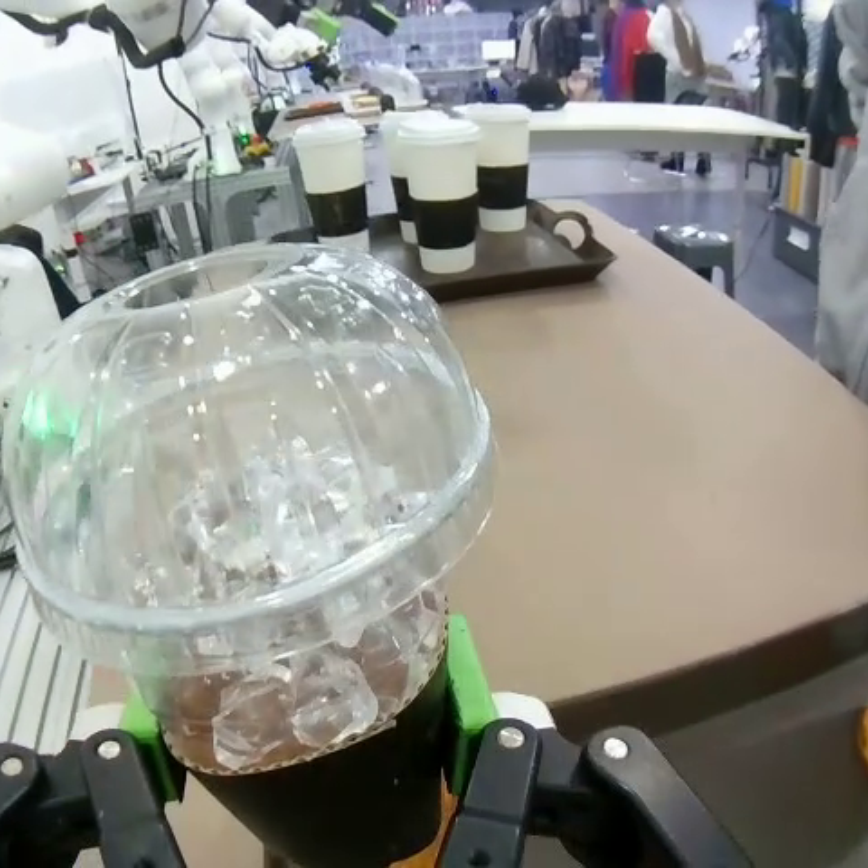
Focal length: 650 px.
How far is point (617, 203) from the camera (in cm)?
403.9
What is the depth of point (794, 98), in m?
3.19
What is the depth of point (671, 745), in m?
0.25
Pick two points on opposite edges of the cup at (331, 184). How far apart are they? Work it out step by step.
True span ≈ 7.2 cm
Edges: (304, 186), (364, 183)
Span in pixels = √((364 − 304)² + (186 − 183)²) = 60 px
